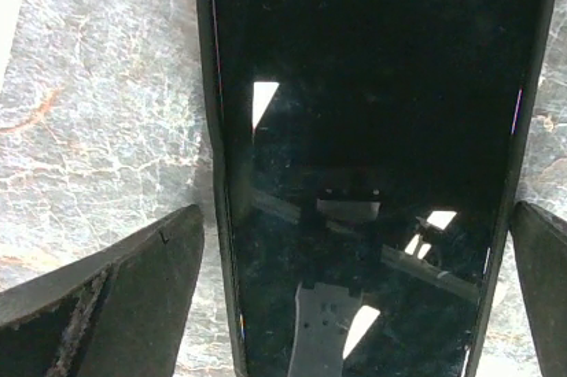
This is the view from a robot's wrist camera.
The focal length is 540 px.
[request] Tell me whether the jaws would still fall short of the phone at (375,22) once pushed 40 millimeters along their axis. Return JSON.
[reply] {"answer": false}
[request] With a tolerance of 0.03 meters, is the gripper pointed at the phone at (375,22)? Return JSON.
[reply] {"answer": false}
